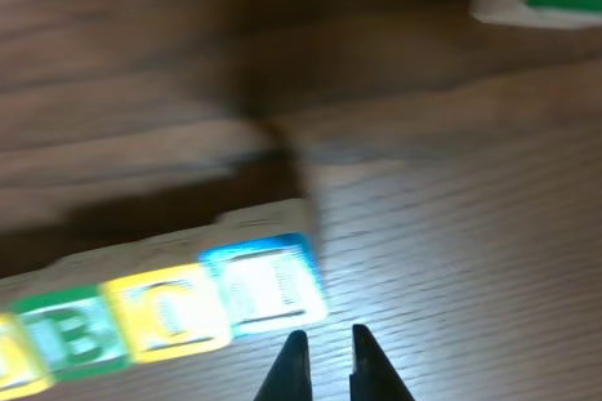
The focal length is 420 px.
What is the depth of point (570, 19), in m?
0.106
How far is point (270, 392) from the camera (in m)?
0.068
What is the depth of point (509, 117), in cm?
13.7
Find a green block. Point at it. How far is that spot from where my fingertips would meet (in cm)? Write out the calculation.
Where the fingertips would meet: at (317, 366), depth: about 9.5 cm
Green block: at (66, 317), depth: about 12.5 cm
Forward = object depth - fingertip depth = 12.5 - 9.5 = 3.0 cm
Right of the fingertips: about -7.5 cm
Down from the fingertips: about -0.3 cm
Distance = sqrt(forward^2 + right^2 + down^2) = sqrt(3.0^2 + (-7.5)^2 + (-0.3)^2) = 8.1 cm
